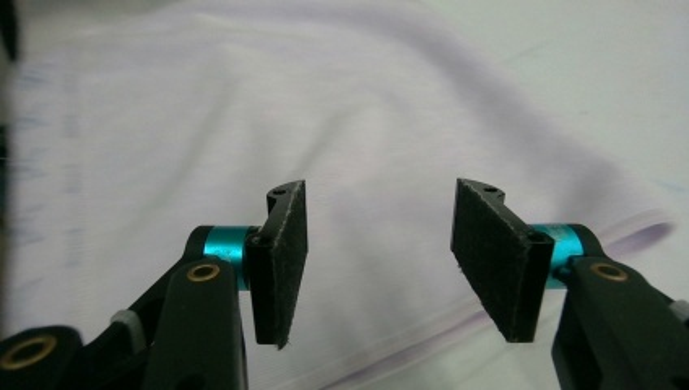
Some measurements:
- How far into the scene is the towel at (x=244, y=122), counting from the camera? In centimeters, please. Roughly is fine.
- Around 23 centimeters
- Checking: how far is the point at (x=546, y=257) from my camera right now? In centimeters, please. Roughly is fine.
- Around 7 centimeters
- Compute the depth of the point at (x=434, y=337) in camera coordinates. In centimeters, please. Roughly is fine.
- Around 15 centimeters
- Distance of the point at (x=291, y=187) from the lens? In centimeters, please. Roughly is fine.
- Around 10 centimeters
